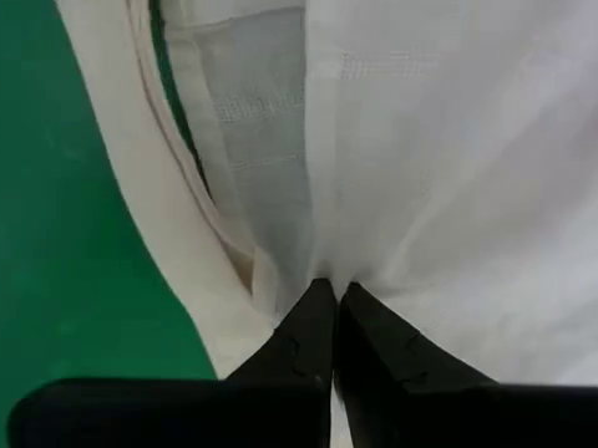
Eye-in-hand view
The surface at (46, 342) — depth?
12 centimeters
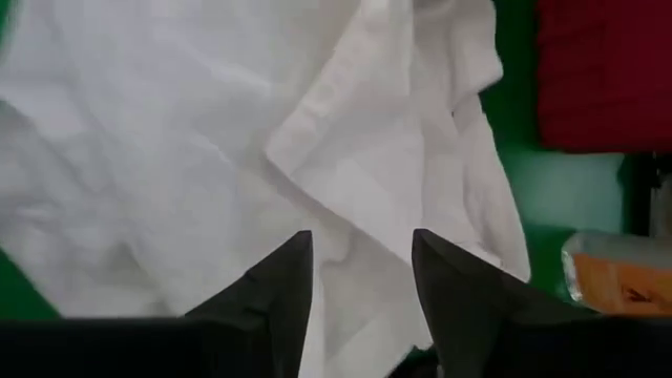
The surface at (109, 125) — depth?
18 centimeters
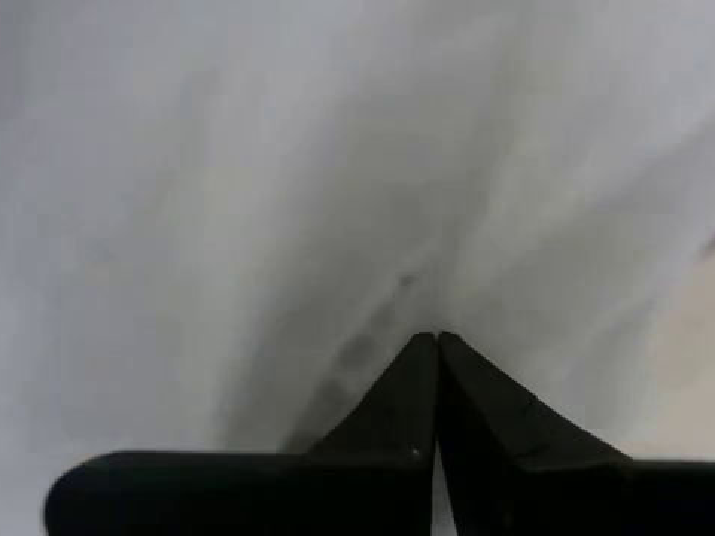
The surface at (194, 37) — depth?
12 centimeters
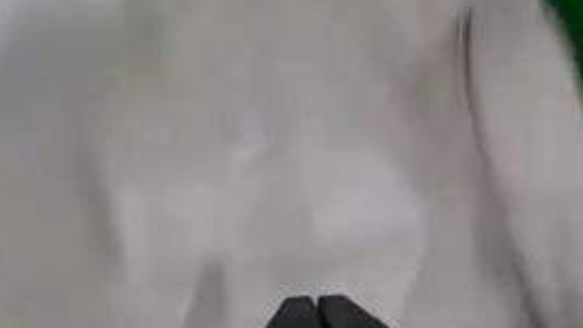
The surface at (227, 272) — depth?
25 centimeters
